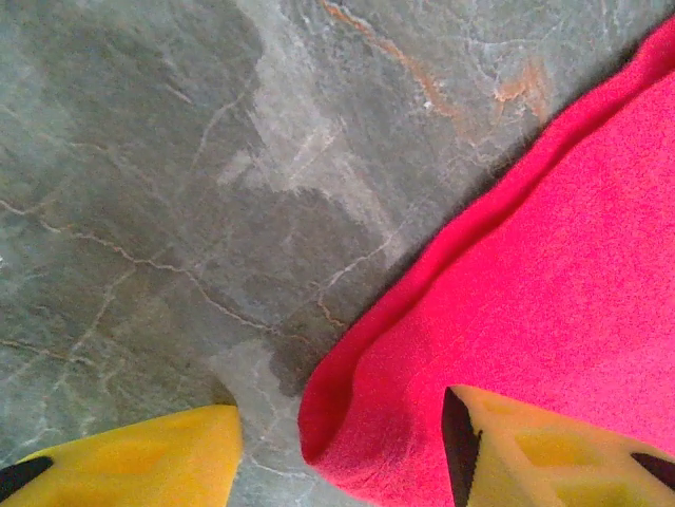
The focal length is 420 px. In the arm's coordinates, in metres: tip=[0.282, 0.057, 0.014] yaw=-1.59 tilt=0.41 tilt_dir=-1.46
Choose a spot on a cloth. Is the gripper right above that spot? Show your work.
Cloth: at (538, 301)
Going straight down, the gripper lands at: (337, 408)
Offset right in the image ~ 0.057 m
Offset up in the image ~ 0.014 m
Image right, in the arm's axes = (cos(yaw), sin(yaw)) = (cos(-1.59), sin(-1.59)) = (-0.019, -1.000)
Image up, in the arm's axes = (-sin(yaw), cos(yaw)) = (1.000, -0.019)
Move = offset right * image right + offset up * image up = 0.057 * (-0.019, -1.000) + 0.014 * (1.000, -0.019) = (0.013, -0.057) m
Goal = tip + move = (0.282, 0.057) + (0.013, -0.057) = (0.295, 0.000) m
Distance to move = sqrt(0.013**2 + (-0.057)**2) = 0.058 m
Lined up (within 0.02 m)? 0.058 >= 0.02, so no
